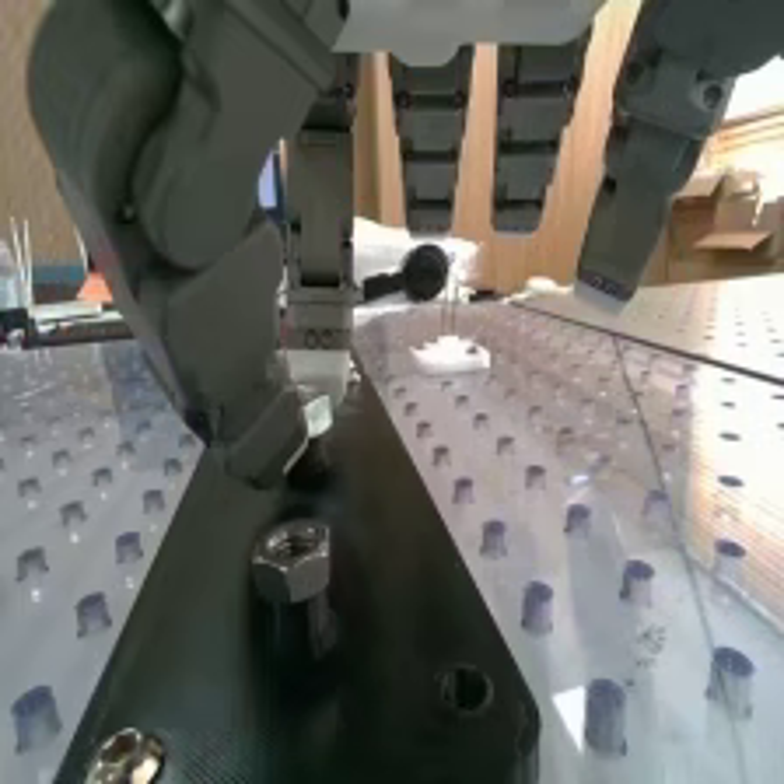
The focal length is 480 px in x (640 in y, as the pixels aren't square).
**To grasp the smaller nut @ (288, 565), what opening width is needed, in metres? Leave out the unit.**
0.012

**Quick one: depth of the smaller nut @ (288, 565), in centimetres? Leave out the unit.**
8.0

